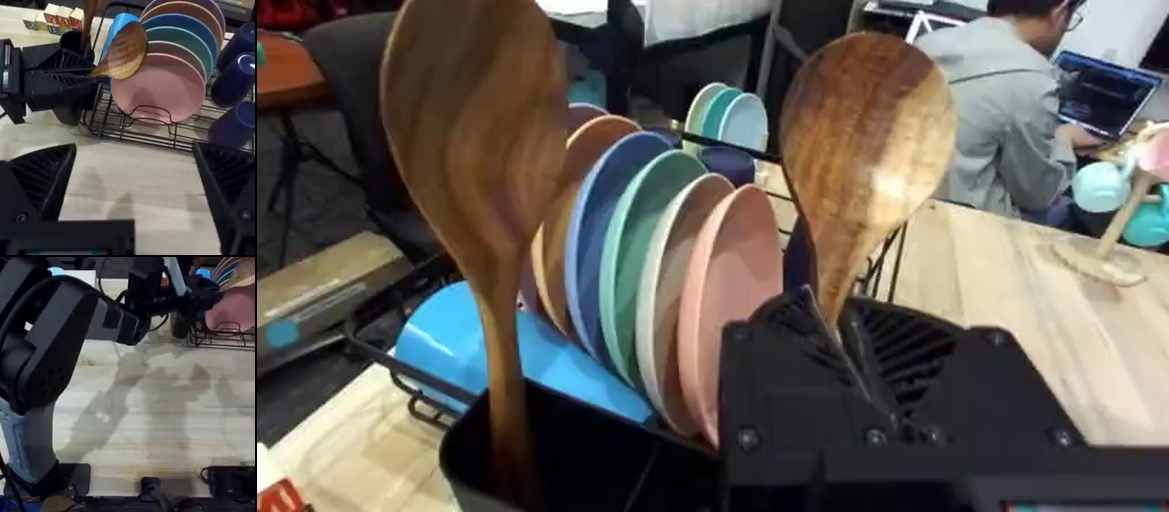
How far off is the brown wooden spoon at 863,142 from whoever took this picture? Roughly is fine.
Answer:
Estimated at 210 millimetres.
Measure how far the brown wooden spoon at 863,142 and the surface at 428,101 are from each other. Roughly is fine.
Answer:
It's about 158 millimetres.
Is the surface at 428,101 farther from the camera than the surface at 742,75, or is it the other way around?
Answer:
Farther: the surface at 742,75
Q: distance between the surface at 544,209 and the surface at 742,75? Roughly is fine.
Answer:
About 2264 millimetres.
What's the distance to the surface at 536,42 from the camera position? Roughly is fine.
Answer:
The depth is 177 millimetres.
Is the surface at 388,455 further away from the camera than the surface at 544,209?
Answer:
yes
